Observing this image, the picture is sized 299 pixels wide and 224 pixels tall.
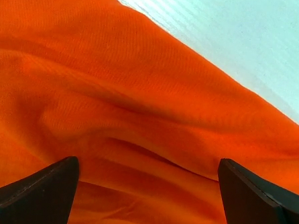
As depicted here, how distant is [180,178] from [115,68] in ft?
0.261

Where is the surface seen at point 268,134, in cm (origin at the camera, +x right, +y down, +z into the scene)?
(7.7, 1.5, 16.5)

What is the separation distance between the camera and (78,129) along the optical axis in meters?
0.152

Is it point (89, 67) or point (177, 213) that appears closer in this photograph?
point (89, 67)

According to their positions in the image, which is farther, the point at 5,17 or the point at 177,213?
the point at 177,213

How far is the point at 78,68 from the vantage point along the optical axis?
0.492 feet

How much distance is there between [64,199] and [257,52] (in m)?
0.141

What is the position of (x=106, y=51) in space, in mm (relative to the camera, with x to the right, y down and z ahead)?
(-24, -34, 150)

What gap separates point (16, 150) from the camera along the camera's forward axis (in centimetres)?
15.4

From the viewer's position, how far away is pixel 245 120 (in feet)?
0.528

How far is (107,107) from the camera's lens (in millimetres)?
154

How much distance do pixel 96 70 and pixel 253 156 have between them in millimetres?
113

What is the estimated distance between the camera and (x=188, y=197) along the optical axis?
172 millimetres

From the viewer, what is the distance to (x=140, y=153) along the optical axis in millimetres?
164

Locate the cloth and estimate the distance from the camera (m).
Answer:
(112, 89), 0.150 m

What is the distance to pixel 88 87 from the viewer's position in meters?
0.149
